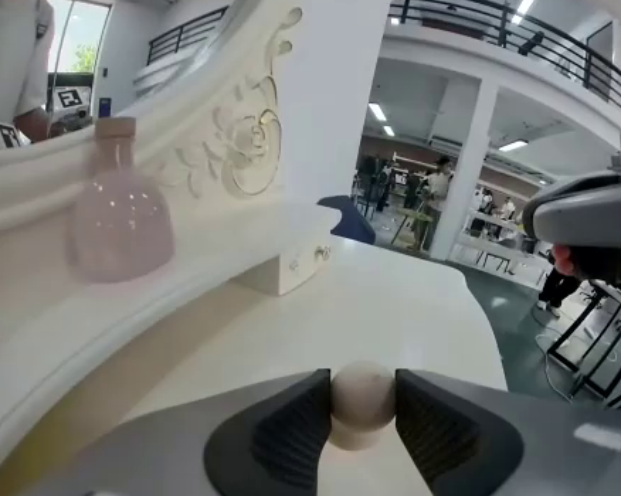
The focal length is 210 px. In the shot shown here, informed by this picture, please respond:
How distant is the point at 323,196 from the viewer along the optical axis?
0.72 m

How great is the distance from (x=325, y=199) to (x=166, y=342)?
2.063 feet

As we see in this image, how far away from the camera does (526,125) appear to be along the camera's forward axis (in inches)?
77.97

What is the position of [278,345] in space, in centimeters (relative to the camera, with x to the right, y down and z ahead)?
(-3.5, 9.8, 20.9)

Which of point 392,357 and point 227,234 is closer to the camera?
point 392,357

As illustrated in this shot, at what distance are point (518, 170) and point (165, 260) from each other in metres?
5.65

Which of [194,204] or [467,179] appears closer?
[194,204]

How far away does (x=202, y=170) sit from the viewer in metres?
0.25

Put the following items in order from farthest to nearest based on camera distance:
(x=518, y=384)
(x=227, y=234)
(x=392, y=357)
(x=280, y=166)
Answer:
1. (x=518, y=384)
2. (x=280, y=166)
3. (x=227, y=234)
4. (x=392, y=357)

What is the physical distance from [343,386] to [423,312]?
24.2 centimetres

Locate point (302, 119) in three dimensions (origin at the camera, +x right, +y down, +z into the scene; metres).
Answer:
(-0.024, -0.262, 0.417)

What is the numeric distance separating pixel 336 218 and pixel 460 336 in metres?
0.27

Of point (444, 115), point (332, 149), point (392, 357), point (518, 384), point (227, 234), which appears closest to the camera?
point (392, 357)

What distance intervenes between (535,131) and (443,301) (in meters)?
4.04

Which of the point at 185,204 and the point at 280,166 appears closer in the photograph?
the point at 185,204

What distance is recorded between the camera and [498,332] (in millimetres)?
1268

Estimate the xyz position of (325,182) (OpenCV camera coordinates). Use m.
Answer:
(0.044, -0.213, 0.687)

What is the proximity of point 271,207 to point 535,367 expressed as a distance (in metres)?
1.97

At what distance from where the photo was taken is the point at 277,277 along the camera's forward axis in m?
0.27

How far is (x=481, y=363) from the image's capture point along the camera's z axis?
0.592 ft

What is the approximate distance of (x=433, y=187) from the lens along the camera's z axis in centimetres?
276.3

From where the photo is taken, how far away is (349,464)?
0.10 meters

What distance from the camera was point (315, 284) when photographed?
320 mm
